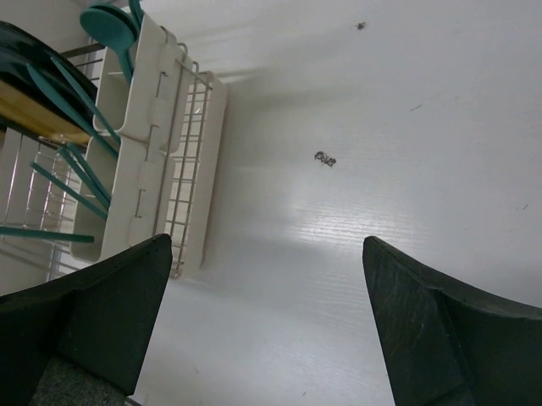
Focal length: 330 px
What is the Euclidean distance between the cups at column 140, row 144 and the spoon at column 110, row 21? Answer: 114 mm.
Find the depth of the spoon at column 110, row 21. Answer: 275 mm.
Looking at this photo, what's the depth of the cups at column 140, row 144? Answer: 342 mm.
